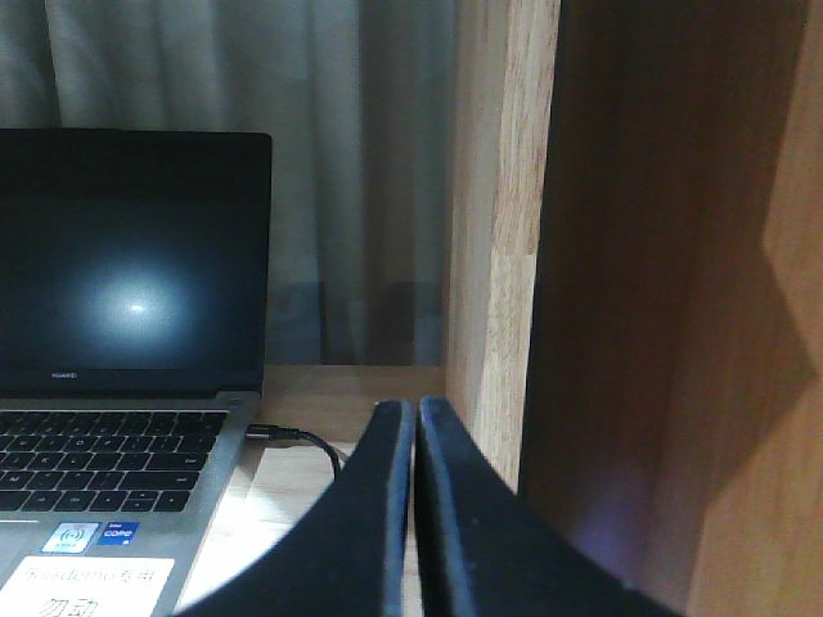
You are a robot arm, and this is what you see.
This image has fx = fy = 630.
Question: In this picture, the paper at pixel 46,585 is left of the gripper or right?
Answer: Left

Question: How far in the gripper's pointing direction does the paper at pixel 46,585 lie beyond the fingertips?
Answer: About 15 centimeters

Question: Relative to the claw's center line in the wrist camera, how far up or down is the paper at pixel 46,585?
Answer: Down 19 centimeters

